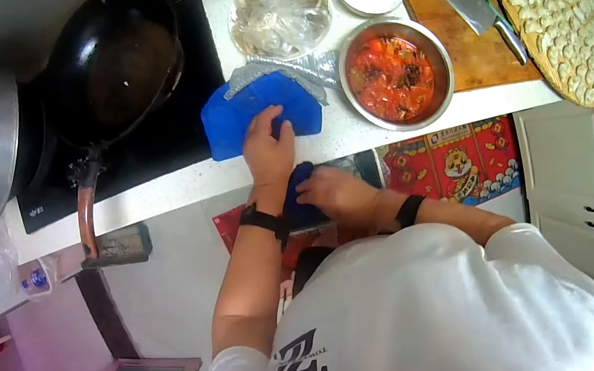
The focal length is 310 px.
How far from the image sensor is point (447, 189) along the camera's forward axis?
135.0cm

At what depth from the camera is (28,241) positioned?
2.193 ft

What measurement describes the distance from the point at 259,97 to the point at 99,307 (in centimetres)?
179.9

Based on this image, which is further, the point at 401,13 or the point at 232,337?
the point at 401,13

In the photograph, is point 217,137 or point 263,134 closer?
point 263,134

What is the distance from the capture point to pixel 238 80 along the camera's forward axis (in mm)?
544

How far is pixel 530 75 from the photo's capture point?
52.9cm

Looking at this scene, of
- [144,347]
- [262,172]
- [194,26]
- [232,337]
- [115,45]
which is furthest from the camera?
[144,347]

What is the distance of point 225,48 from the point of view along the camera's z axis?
58.5 centimetres

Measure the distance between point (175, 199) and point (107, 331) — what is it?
168.6 cm

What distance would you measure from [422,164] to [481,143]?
0.34m

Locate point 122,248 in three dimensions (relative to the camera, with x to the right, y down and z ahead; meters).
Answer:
(-0.954, 0.335, 1.457)

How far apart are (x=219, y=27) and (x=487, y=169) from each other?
53.94 inches

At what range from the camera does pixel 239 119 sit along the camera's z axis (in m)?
0.58

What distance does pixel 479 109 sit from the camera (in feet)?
1.91

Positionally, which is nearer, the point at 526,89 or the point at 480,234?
the point at 480,234

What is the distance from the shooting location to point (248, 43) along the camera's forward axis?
0.53 meters

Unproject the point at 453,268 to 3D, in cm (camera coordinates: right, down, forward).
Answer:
(13.8, 7.0, 23.6)

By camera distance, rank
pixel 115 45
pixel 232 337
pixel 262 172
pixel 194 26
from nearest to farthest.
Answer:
pixel 232 337, pixel 262 172, pixel 115 45, pixel 194 26

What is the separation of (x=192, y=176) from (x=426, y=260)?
504mm

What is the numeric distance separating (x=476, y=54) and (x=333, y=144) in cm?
38.3

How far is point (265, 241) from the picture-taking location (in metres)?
0.43

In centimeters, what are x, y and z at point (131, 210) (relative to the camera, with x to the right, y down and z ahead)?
(-37.8, 5.4, 62.8)
